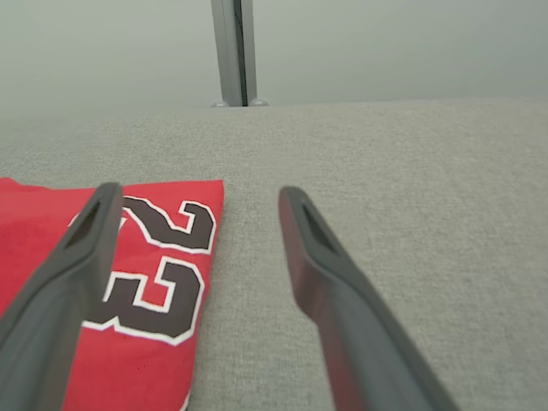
(1) Along the viewing direction, how far away is the point at [487, 347] (cm)?
Solution: roughly 19.7 cm
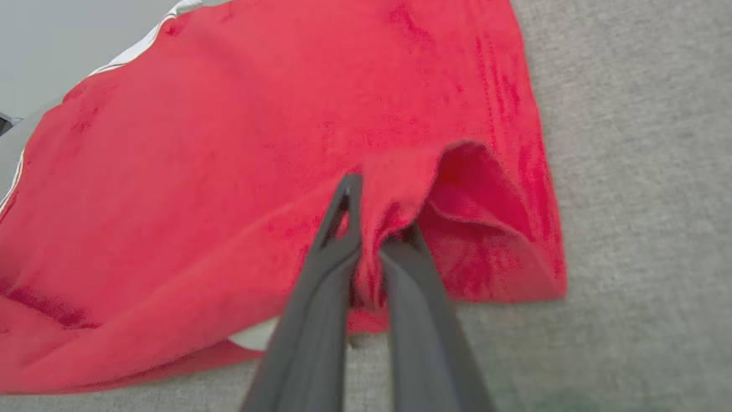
(2) Along the viewing direction, how far away is the point at [80, 358] (cm)?
Solution: roughly 16.4 cm
